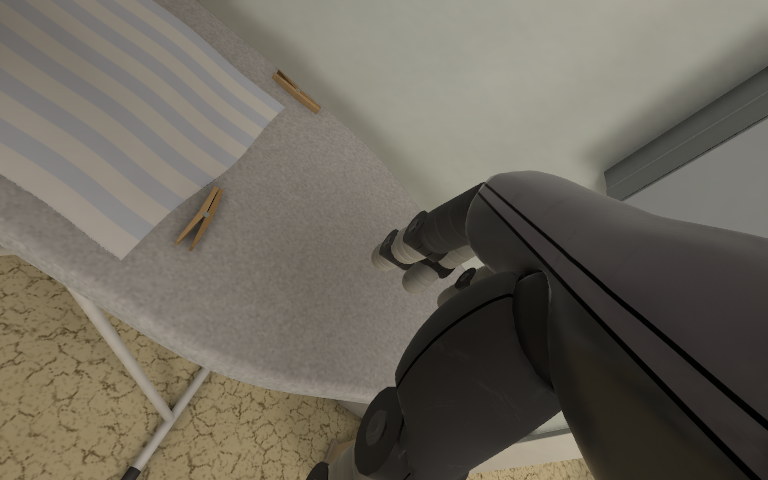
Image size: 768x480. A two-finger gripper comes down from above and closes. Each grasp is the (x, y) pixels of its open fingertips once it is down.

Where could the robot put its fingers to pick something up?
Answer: [[184, 209], [221, 228]]

